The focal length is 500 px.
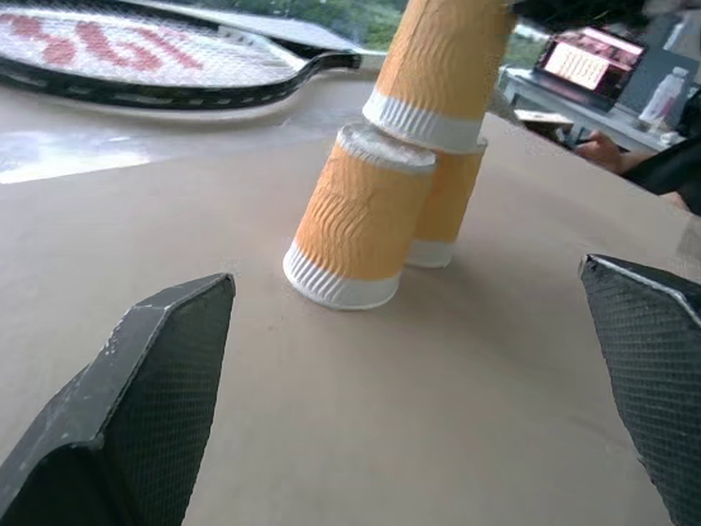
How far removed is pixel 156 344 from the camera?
0.07 meters

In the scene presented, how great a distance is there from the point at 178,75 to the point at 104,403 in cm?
42.4

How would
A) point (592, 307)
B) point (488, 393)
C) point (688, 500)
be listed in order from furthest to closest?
1. point (488, 393)
2. point (592, 307)
3. point (688, 500)

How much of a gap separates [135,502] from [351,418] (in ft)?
0.47

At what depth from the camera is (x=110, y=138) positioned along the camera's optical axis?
1.079 feet

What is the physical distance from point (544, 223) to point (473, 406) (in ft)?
0.86

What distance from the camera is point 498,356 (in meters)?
0.26

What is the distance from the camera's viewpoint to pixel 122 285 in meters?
0.22

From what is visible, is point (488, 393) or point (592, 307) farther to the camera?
point (488, 393)

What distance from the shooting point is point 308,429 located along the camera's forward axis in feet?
0.62

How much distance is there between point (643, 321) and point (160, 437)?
0.248 feet

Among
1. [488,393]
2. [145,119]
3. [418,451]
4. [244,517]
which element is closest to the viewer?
[244,517]

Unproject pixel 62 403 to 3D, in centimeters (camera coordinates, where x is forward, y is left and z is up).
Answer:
(6.1, 3.5, -1.7)

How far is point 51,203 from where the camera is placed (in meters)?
0.25

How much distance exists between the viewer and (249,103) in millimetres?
402

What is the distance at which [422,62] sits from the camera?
0.779 feet

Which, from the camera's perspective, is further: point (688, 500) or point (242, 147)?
point (242, 147)

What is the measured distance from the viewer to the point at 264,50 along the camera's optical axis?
1.761ft

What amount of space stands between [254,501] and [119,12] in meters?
0.51

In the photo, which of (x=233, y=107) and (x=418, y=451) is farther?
(x=233, y=107)

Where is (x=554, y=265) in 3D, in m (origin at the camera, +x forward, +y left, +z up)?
(0.373, -0.154, -0.002)

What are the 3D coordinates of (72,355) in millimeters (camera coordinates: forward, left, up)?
(182, 100, -33)

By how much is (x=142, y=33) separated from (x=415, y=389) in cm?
44.8
